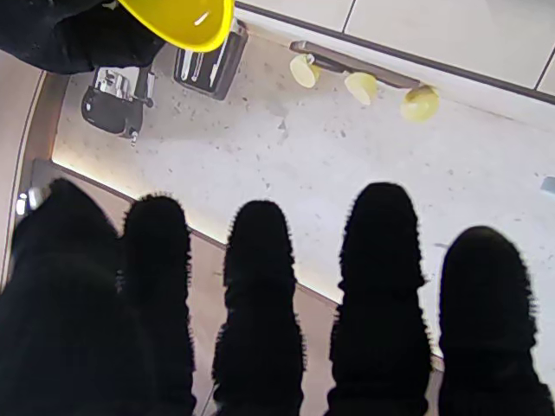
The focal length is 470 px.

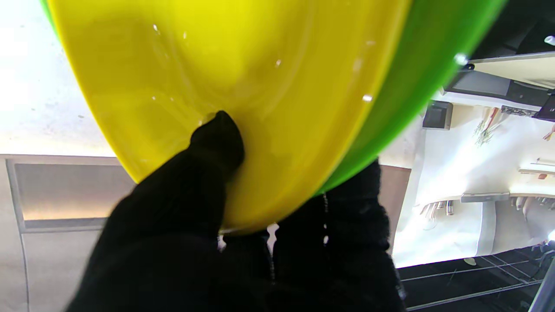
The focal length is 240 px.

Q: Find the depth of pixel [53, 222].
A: 43.4 centimetres.
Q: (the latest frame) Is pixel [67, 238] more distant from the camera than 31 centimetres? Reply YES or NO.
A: YES.
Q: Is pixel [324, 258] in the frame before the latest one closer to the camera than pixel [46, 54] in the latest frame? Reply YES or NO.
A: NO.
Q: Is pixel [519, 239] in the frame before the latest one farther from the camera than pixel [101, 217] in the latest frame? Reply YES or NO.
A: YES.
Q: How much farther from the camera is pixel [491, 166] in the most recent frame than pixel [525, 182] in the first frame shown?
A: 101.2 centimetres.
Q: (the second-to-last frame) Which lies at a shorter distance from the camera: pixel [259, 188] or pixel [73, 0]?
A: Pixel [73, 0].
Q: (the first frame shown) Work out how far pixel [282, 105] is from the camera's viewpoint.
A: 66.2 centimetres.
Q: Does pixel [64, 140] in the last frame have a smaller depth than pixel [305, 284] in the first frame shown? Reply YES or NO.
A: YES.
